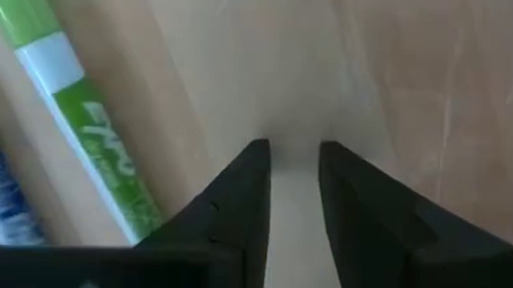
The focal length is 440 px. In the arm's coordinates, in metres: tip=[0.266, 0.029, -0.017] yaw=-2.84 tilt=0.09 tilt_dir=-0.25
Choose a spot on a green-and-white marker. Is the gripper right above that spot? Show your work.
Green-and-white marker: at (35, 37)
Going straight down, the gripper lands at: (295, 154)
Gap right in the picture: about -0.056 m
Gap up in the picture: about 0.031 m
Picture right, in the arm's axes = (cos(yaw), sin(yaw)) = (cos(-2.84), sin(-2.84)) = (-0.955, -0.297)
Picture up, in the arm's axes = (-sin(yaw), cos(yaw)) = (0.297, -0.955)
Move = gap right * picture right + gap up * picture up = -0.056 * (-0.955, -0.297) + 0.031 * (0.297, -0.955) = (0.063, -0.013) m
New position = tip + move = (0.266, 0.029) + (0.063, -0.013) = (0.329, 0.016) m
Distance to move = sqrt(0.063^2 + (-0.013)^2) = 0.064 m
Lined up (within 0.02 m)? 0.064 >= 0.02, so no
